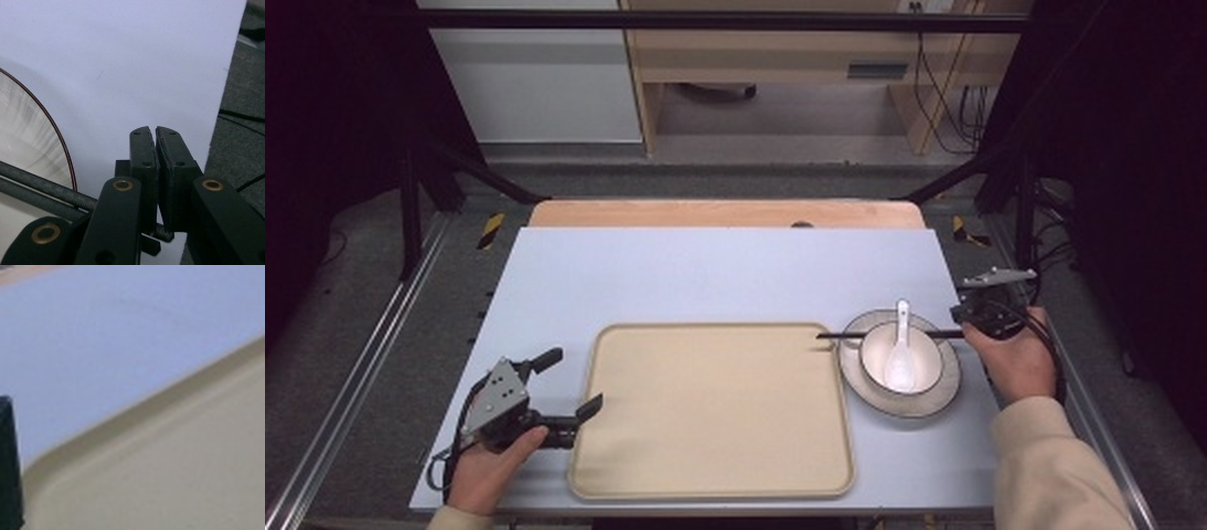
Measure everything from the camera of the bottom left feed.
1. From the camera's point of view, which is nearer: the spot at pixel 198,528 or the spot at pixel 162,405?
spot at pixel 198,528
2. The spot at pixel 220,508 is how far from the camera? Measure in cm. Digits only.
21.2
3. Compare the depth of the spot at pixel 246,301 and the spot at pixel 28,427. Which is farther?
spot at pixel 246,301
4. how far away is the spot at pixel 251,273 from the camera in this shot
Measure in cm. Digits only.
41.0
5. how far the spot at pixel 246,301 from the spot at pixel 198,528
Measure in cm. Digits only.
20.9
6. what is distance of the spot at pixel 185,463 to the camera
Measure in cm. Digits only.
23.7
